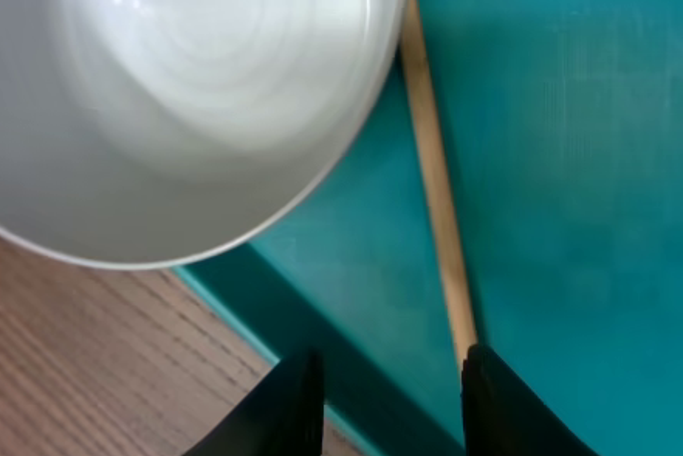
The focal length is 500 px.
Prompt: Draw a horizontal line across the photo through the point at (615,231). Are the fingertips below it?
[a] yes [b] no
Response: [a] yes

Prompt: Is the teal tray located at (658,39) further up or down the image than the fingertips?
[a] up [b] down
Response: [a] up

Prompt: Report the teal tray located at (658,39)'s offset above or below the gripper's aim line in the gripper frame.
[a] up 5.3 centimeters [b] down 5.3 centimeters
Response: [a] up 5.3 centimeters

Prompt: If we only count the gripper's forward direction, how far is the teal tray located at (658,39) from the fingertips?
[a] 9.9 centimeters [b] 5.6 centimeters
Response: [b] 5.6 centimeters

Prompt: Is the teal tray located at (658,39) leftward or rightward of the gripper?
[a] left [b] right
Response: [b] right

